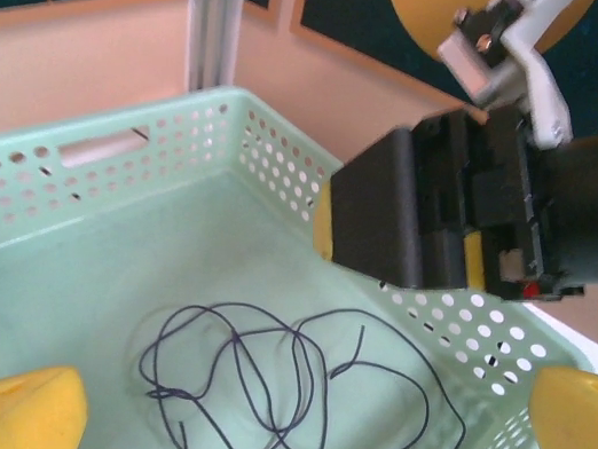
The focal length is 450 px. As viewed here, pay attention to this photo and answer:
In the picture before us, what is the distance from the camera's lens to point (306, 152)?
1.175 ft

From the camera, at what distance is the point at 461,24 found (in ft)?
0.651

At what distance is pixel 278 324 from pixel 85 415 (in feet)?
0.745

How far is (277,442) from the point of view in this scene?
0.848 ft

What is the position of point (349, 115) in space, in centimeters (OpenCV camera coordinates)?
(5.4, -11.6, 48.0)

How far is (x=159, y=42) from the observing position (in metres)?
0.485

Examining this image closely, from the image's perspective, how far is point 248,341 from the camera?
305 mm

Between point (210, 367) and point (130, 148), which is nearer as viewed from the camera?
point (210, 367)

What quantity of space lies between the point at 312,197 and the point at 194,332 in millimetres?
140

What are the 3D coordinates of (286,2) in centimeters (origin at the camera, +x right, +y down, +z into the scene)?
(-1.2, -22.8, 46.4)

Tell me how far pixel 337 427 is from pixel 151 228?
0.203 meters

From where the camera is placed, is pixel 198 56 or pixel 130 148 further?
pixel 198 56

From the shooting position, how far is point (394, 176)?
0.162m

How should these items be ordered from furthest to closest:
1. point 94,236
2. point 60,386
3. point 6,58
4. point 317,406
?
point 6,58 → point 94,236 → point 317,406 → point 60,386

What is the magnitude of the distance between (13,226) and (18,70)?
0.492 feet

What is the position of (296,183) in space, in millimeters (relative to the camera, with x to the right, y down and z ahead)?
(-2, -34, 377)

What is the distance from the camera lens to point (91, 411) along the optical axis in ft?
0.829

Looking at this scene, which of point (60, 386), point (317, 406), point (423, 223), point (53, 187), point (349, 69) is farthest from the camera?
point (349, 69)

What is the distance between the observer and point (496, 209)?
0.491ft

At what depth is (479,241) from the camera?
6.99 inches

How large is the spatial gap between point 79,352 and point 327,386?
15.5 centimetres

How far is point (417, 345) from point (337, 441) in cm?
9.7

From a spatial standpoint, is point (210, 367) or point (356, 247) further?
point (210, 367)
